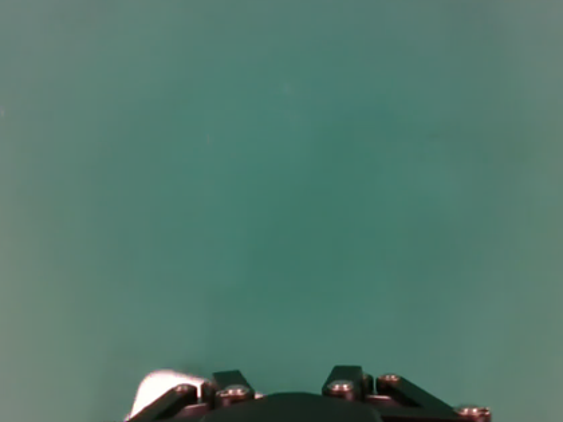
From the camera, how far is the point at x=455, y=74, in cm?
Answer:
40.5 cm
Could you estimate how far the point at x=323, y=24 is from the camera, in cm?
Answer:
41.9 cm
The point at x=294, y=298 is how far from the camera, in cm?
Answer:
36.9 cm
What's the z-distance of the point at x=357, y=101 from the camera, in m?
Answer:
0.402 m
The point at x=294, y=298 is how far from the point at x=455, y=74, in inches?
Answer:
7.3 in
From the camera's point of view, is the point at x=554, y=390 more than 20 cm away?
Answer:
yes
